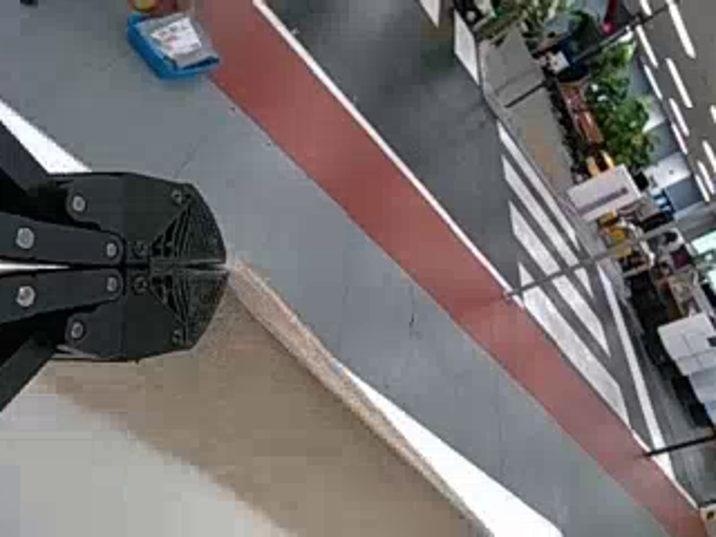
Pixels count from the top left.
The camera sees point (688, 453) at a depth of 6.6 m.
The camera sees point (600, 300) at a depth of 6.4 m.
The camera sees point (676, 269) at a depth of 7.6 m.
